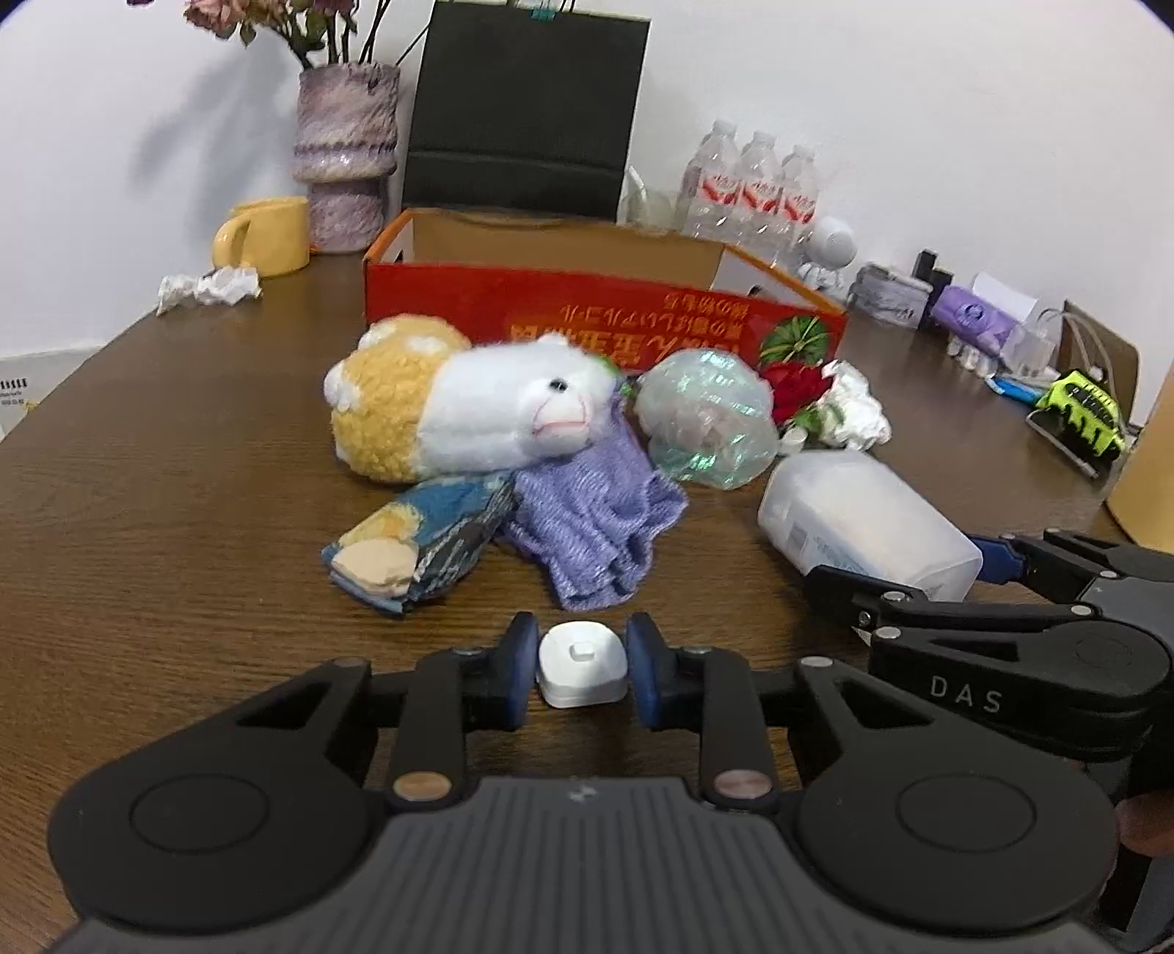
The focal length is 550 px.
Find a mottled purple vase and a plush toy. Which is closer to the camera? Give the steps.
Mottled purple vase: pixel (344, 150), depth ≈ 49.2 cm
Plush toy: pixel (422, 402), depth ≈ 20.2 cm
Depths: 20.2 < 49.2
Answer: plush toy
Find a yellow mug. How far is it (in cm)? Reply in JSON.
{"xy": [266, 233], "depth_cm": 45.3}
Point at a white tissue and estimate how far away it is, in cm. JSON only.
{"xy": [226, 286], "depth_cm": 40.9}
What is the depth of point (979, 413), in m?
0.479
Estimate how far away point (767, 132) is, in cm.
64.1
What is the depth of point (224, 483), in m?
0.217
